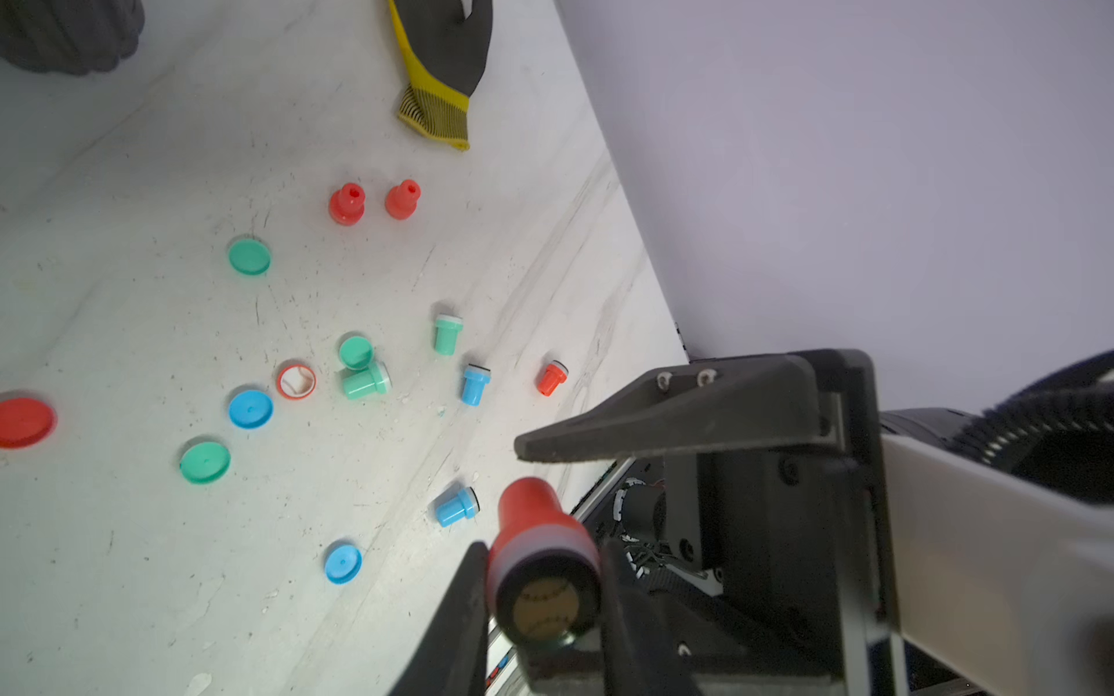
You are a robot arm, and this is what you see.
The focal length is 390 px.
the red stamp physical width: 24 mm
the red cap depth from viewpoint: 303 mm
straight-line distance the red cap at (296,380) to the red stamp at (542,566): 295 mm
